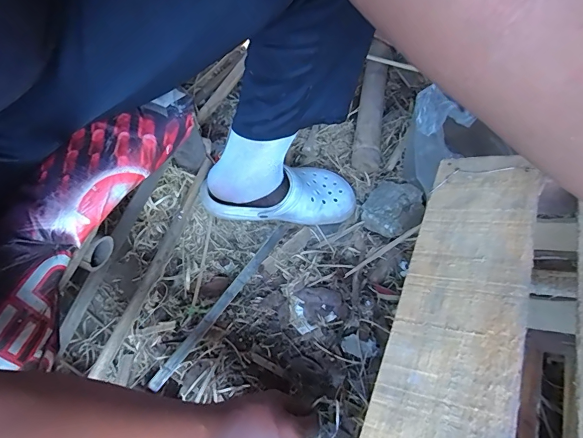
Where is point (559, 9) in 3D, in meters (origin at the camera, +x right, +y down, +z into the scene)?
(0.086, -0.068, 0.124)

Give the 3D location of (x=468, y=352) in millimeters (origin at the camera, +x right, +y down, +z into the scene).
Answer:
(127, 96, 277)

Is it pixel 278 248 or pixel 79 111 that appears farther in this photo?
pixel 278 248

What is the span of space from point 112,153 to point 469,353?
1.304 feet

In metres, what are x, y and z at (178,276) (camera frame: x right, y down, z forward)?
(-0.187, 0.096, 0.638)

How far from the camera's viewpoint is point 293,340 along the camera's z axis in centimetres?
60.0

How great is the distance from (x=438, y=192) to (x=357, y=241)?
317mm

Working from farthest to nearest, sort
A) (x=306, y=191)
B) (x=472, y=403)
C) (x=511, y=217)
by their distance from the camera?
(x=306, y=191)
(x=511, y=217)
(x=472, y=403)

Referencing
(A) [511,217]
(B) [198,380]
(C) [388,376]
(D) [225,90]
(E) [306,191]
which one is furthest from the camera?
(D) [225,90]

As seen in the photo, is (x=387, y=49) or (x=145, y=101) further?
(x=387, y=49)

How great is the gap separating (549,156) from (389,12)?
0.09 meters

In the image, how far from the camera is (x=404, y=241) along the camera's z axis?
68.9cm

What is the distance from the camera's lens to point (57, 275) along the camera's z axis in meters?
0.39

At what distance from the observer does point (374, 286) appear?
64.4 cm

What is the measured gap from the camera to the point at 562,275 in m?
0.45

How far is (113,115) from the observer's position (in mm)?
457

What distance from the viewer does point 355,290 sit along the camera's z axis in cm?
62.5

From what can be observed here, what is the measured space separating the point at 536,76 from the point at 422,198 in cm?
56.7

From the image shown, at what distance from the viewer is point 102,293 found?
0.63 meters

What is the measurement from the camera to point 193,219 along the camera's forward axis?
0.69 m

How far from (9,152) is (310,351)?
17.98 inches

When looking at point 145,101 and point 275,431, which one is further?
point 145,101

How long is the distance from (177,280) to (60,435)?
0.37m
